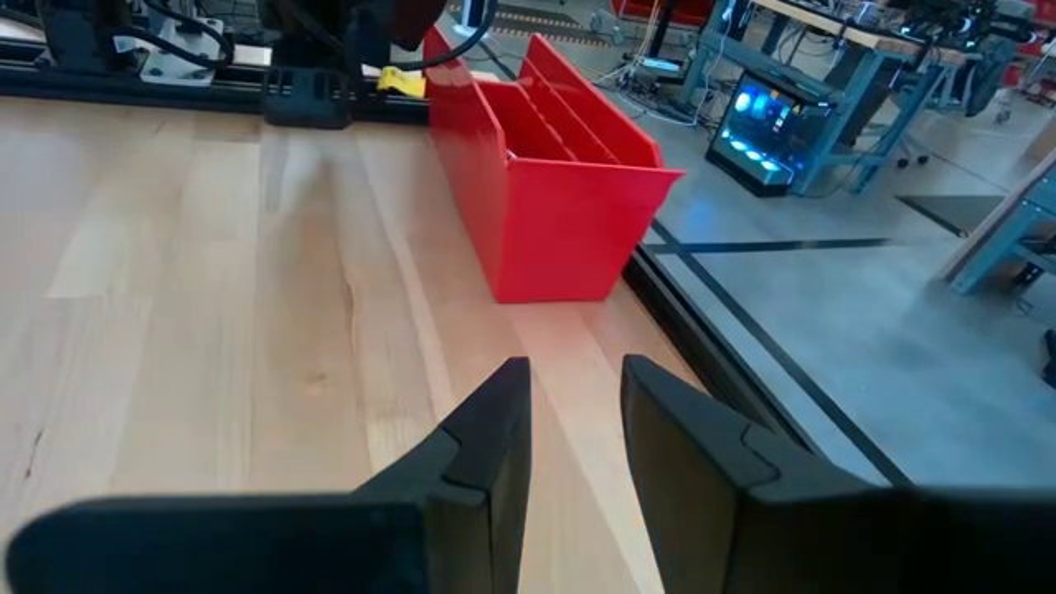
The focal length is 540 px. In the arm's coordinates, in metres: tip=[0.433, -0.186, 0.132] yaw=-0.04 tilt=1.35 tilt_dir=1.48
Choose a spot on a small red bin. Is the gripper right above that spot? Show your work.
Small red bin: at (558, 179)
Spot straight below the gripper: below the image
Gap right in the image ≈ 0.011 m
Gap up in the image ≈ 0.186 m
Image right, in the arm's axes = (cos(yaw), sin(yaw)) = (cos(-0.04), sin(-0.04)) = (0.999, -0.040)
Image up, in the arm's axes = (-sin(yaw), cos(yaw)) = (0.040, 0.999)
Move = gap right × image right + gap up × image up = 0.011 × (0.999, -0.040) + 0.186 × (0.040, 0.999) = (0.018, 0.185) m
New position = tip + move = (0.433, -0.186) + (0.018, 0.185) = (0.451, -0.001) m
Distance to move = √(0.018² + 0.185²) = 0.186 m
Lined up (within 0.02 m)? 0.186 ≥ 0.02, so no
